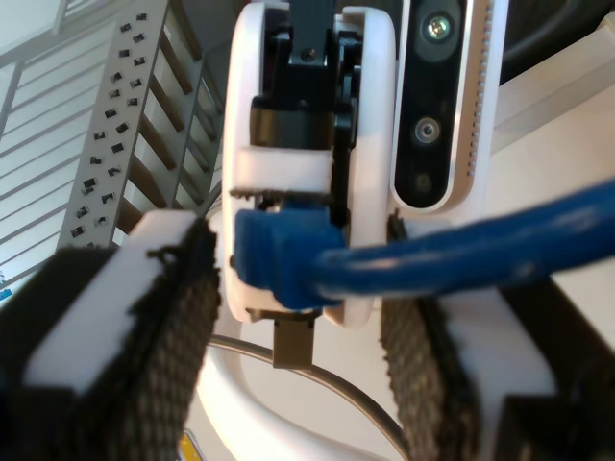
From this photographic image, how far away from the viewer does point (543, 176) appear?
4.884 feet

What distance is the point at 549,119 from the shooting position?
151.5 cm

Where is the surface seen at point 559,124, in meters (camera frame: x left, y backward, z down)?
(-0.630, -1.516, -0.268)

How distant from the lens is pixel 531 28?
4.329ft

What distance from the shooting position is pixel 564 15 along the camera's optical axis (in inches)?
53.52

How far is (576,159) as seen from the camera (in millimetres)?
1499

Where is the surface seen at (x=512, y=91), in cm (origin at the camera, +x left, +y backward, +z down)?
(-51.3, -152.6, -35.5)

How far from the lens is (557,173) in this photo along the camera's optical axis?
149.1cm

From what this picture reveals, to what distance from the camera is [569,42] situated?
60.92 inches

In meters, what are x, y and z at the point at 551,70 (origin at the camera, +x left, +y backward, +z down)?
(-0.617, -1.539, -0.412)

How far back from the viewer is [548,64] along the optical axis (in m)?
1.543

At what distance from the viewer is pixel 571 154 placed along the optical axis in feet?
4.927
